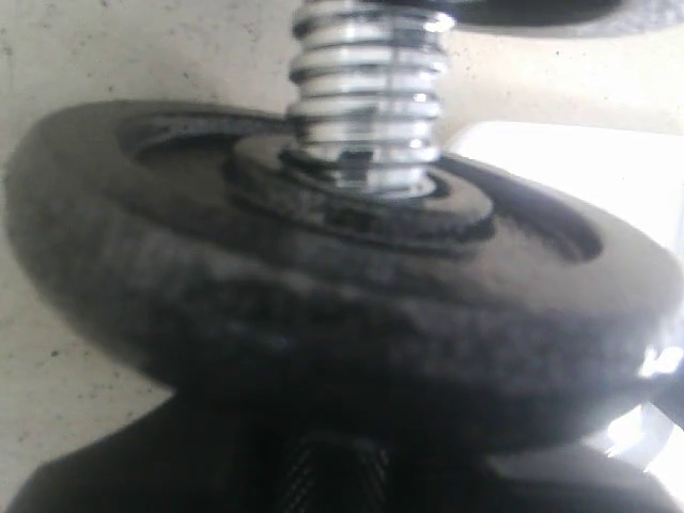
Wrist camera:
Let me know the depth of the surface at [444, 115]. Answer in centimetres.
15.9
Would you say the surface at [653, 61] or the surface at [148, 46] is farther from the camera?
surface at [653, 61]
Tell me the distance from the viewpoint to the surface at [205, 43]. Answer in centimetres.
11.0
